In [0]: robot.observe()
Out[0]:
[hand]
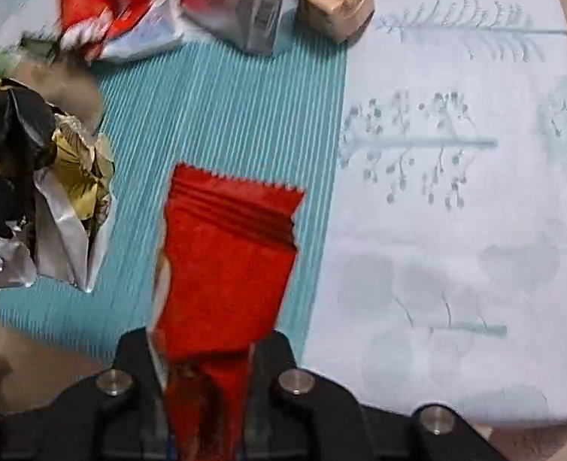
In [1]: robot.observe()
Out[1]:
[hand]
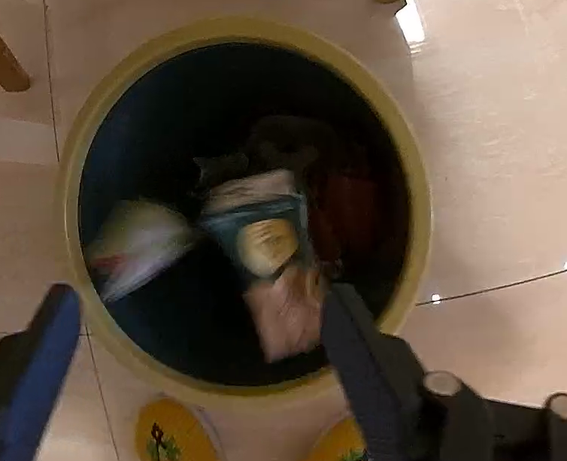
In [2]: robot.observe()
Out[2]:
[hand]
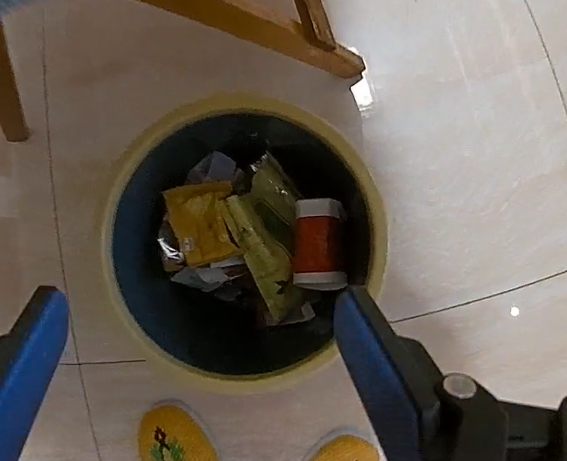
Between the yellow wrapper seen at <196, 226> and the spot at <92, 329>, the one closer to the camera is the yellow wrapper seen at <196, 226>.
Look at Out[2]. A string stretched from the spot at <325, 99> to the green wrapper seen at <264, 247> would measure 252 millimeters.
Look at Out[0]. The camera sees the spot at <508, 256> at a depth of 247 millimeters.
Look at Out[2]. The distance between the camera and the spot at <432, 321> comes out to 574 millimeters.
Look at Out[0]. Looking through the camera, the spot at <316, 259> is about 269 millimeters away.
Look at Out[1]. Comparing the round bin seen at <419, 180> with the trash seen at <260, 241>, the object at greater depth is the trash.
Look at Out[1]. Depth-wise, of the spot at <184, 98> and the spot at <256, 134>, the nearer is the spot at <184, 98>.
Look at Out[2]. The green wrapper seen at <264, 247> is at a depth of 434 millimeters.
